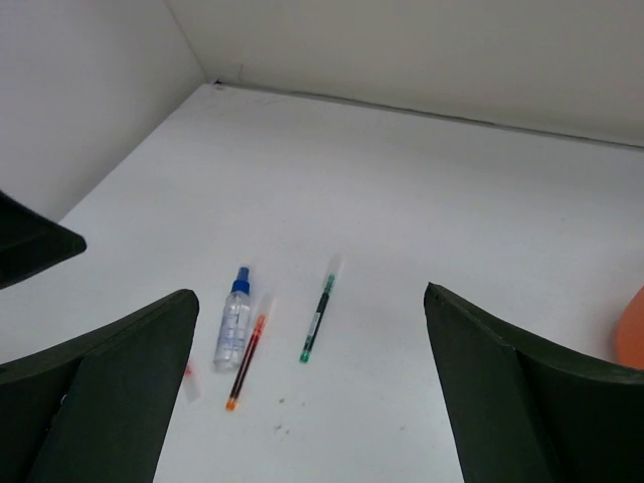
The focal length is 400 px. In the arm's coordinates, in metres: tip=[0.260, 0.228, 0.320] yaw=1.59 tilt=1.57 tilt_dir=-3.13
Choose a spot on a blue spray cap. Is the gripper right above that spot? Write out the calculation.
Blue spray cap: at (239, 286)
Going straight down, the gripper lands at: (385, 463)
Error right in the picture: about -0.157 m
Error up in the picture: about 0.201 m
Picture right, in the arm's axes = (cos(yaw), sin(yaw)) = (cos(1.59), sin(1.59)) = (-0.019, 1.000)
Picture up, in the arm's axes = (-sin(yaw), cos(yaw)) = (-1.000, -0.019)
Move = error right * picture right + error up * picture up = -0.157 * (-0.019, 1.000) + 0.201 * (-1.000, -0.019) = (-0.198, -0.161) m
New position = tip + move = (0.260, 0.228) + (-0.198, -0.161) = (0.062, 0.067) m
Distance to move = sqrt((-0.198)^2 + (-0.161)^2) = 0.255 m
Lined up (within 0.02 m)? 0.255 >= 0.02, so no
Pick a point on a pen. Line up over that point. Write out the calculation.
Pen: at (336, 262)
Going straight down, the gripper lands at: (385, 463)
Error right in the picture: about -0.036 m
Error up in the picture: about 0.235 m
Picture right, in the arm's axes = (cos(yaw), sin(yaw)) = (cos(1.59), sin(1.59)) = (-0.019, 1.000)
Picture up, in the arm's axes = (-sin(yaw), cos(yaw)) = (-1.000, -0.019)
Move = error right * picture right + error up * picture up = -0.036 * (-0.019, 1.000) + 0.235 * (-1.000, -0.019) = (-0.234, -0.040) m
New position = tip + move = (0.260, 0.228) + (-0.234, -0.040) = (0.026, 0.188) m
Distance to move = sqrt((-0.234)^2 + (-0.040)^2) = 0.237 m
Lined up to begin with (within 0.02 m)? 0.237 >= 0.02, so no
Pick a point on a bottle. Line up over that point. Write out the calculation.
Bottle: at (233, 331)
Going straight down, the gripper lands at: (385, 463)
Error right in the picture: about -0.157 m
Error up in the picture: about 0.140 m
Picture right, in the arm's axes = (cos(yaw), sin(yaw)) = (cos(1.59), sin(1.59)) = (-0.019, 1.000)
Picture up, in the arm's axes = (-sin(yaw), cos(yaw)) = (-1.000, -0.019)
Move = error right * picture right + error up * picture up = -0.157 * (-0.019, 1.000) + 0.140 * (-1.000, -0.019) = (-0.137, -0.160) m
New position = tip + move = (0.260, 0.228) + (-0.137, -0.160) = (0.123, 0.068) m
Distance to move = sqrt((-0.137)^2 + (-0.160)^2) = 0.211 m
Lined up to begin with (within 0.02 m)? 0.211 >= 0.02, so no
